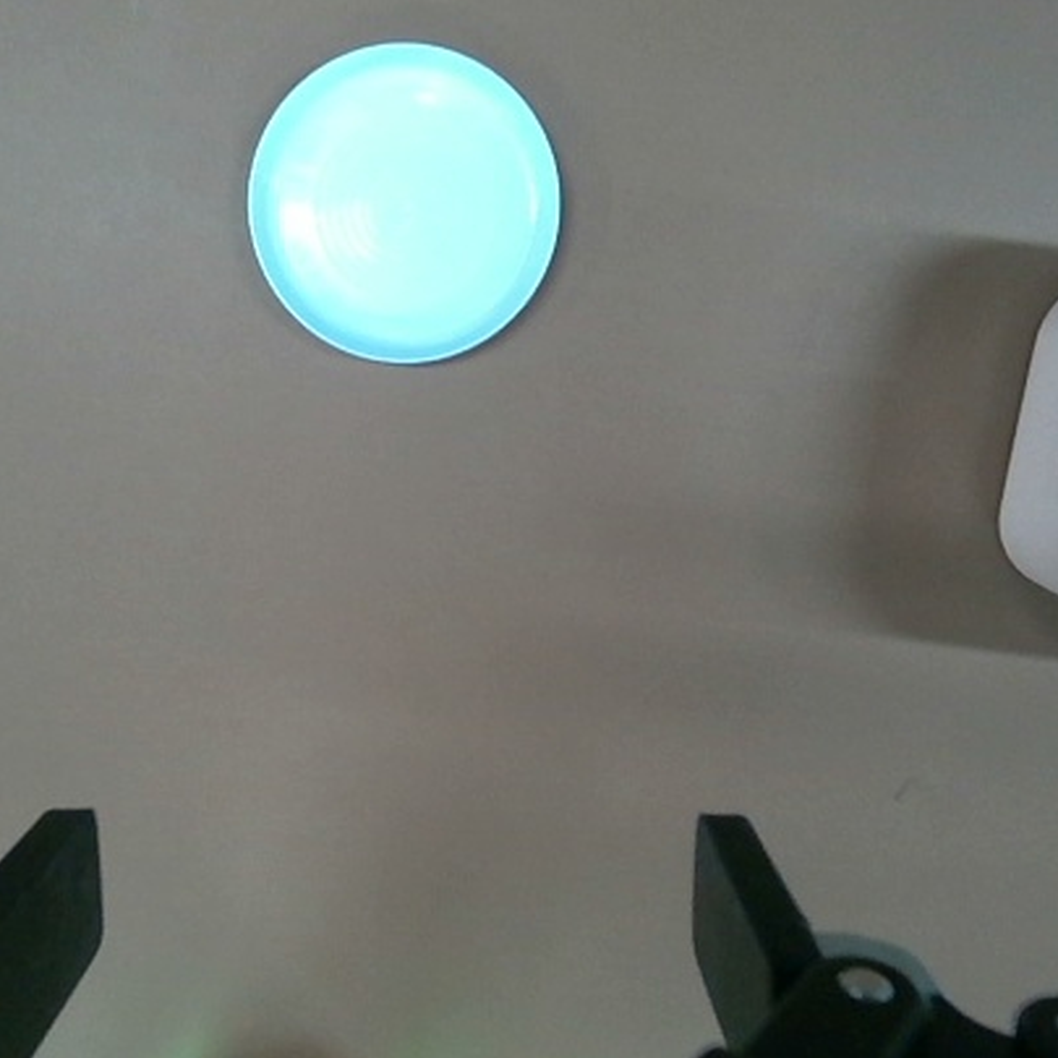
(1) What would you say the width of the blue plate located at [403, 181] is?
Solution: 184 mm
